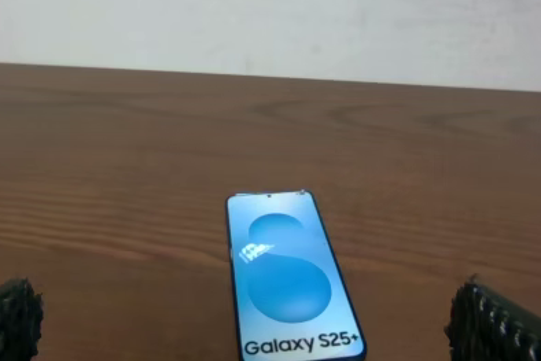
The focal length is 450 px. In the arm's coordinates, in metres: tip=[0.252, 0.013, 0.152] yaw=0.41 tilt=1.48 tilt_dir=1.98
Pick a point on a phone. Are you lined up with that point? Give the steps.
Phone: at (291, 280)
Where the gripper would land, going straight down: below the picture
Gap right in the picture ~ 0.032 m
Gap up in the picture ~ 0.149 m
Picture right, in the arm's axes = (cos(yaw), sin(yaw)) = (cos(0.41), sin(0.41)) = (0.917, 0.399)
Picture up, in the arm's axes = (-sin(yaw), cos(yaw)) = (-0.399, 0.917)
Move = gap right * picture right + gap up * picture up = 0.032 * (0.917, 0.399) + 0.149 * (-0.399, 0.917) = (-0.030, 0.149) m
Target = tip + move = (0.252, 0.013) + (-0.030, 0.149) = (0.222, 0.162) m
Length of the move = sqrt((-0.030)**2 + 0.149**2) = 0.152 m
Lined up (within 0.02 m)? 0.152 >= 0.02, so no
